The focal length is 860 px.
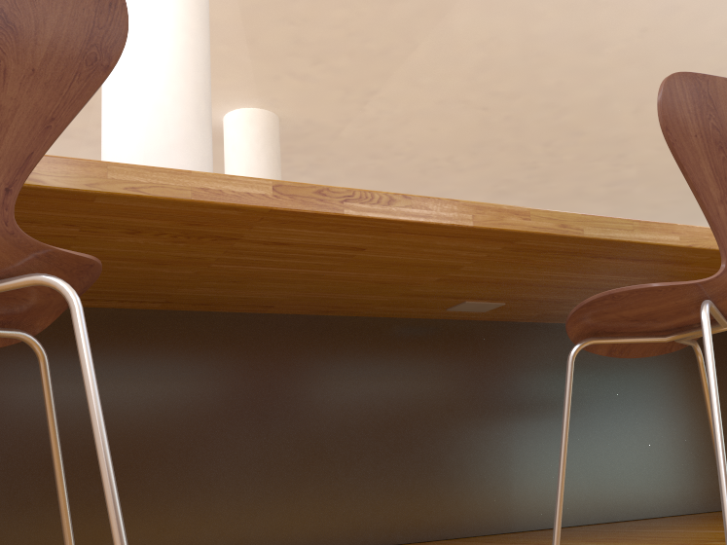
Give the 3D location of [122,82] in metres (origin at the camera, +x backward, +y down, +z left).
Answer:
(-3.35, -0.73, 0.92)

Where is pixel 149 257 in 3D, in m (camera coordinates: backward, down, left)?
(-1.54, -0.03, 0.38)

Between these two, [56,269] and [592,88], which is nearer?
[56,269]

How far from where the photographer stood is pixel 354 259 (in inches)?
64.4

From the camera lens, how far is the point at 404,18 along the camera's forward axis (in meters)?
5.58

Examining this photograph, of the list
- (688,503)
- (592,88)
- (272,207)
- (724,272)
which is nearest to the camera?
(724,272)

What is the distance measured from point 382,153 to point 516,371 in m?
5.33

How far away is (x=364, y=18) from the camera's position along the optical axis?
553 cm

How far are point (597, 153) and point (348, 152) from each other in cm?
223

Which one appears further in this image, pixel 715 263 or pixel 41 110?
pixel 715 263

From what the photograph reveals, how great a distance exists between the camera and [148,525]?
1825mm

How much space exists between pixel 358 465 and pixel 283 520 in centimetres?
22

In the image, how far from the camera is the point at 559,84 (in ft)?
21.3

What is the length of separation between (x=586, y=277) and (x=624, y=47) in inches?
181

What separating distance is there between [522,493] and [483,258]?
85 centimetres

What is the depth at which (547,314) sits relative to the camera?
7.56 ft

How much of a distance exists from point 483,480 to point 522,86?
4793mm

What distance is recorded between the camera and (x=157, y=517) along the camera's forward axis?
72.3 inches

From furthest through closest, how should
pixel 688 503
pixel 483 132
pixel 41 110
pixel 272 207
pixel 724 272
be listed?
pixel 483 132 > pixel 688 503 > pixel 272 207 > pixel 724 272 > pixel 41 110

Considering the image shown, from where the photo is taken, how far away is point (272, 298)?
1.91 meters

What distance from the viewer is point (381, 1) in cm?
537

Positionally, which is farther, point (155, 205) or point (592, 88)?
point (592, 88)

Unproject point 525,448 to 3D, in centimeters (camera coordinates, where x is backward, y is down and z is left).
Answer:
(-228, 47, -43)
